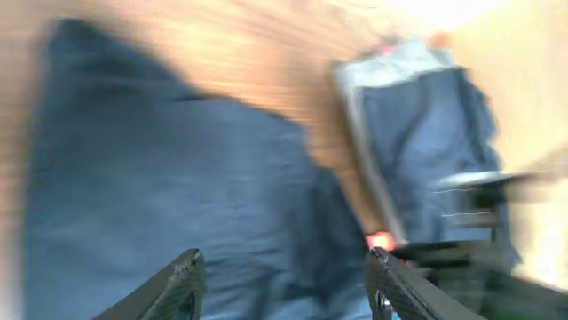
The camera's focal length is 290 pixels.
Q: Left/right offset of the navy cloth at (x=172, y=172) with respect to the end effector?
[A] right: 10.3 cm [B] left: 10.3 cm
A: B
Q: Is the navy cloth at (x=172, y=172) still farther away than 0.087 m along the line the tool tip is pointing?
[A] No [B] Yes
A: B
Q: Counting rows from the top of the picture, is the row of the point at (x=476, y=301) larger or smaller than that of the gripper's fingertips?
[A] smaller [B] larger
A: B
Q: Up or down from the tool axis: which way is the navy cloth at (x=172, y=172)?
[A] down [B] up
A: A
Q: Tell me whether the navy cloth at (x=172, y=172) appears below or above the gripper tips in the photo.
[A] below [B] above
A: B
